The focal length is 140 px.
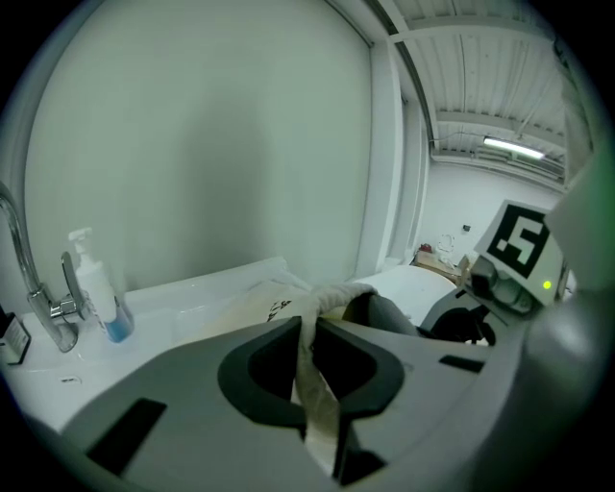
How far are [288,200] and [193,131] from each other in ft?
1.246

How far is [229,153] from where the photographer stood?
1.139ft

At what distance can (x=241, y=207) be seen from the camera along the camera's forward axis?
421 mm

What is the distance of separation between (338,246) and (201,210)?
2.404 ft

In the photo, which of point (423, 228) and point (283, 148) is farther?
point (423, 228)

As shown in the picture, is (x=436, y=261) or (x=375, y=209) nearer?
(x=375, y=209)

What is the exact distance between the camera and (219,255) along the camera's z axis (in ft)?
1.338

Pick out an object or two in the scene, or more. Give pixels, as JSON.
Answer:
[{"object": "bag", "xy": [309, 370]}]

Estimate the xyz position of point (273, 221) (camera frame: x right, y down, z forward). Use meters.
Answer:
(-0.126, -0.089, 0.515)

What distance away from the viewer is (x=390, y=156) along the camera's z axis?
83.7 centimetres

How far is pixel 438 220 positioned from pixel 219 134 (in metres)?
3.356

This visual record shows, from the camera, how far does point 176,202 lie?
0.291 metres

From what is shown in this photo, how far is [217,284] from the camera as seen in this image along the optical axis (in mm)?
279

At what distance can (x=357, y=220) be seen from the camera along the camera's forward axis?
3.257 feet

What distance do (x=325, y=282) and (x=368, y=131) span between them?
109.5 centimetres

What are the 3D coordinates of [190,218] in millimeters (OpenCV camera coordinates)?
(-318, -74, 327)

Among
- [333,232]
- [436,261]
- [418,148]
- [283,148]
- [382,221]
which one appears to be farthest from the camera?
[436,261]

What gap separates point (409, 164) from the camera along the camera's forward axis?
1.480 metres
